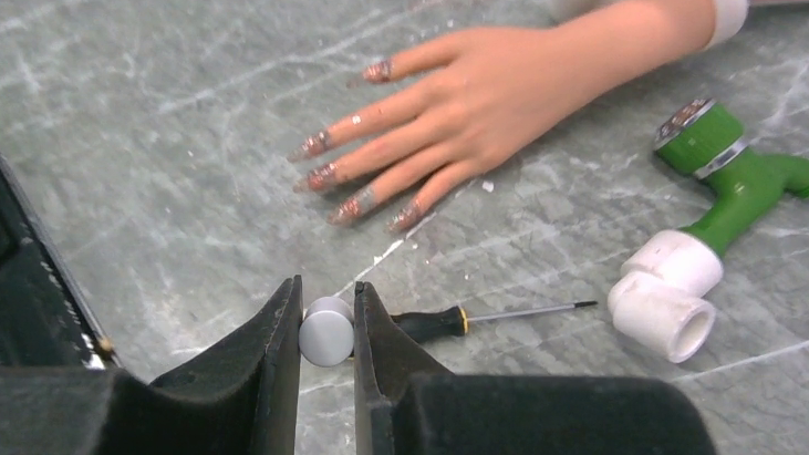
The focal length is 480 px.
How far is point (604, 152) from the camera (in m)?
0.302
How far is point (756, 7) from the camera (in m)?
0.314
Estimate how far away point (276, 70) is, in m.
0.357
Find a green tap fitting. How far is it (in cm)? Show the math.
Pixel: (703, 147)
Opposite edges: (683, 107), (759, 217)
Size in pixels = sqrt((759 - 683)^2 + (217 - 107)^2) = 134 px
Physical size ≈ 7.2 cm
Distance from the camera = focal length * physical size / size in pixels = 480 * 7.2 / 134 = 25.8 cm
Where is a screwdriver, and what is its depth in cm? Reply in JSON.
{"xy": [426, 327], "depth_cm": 27.3}
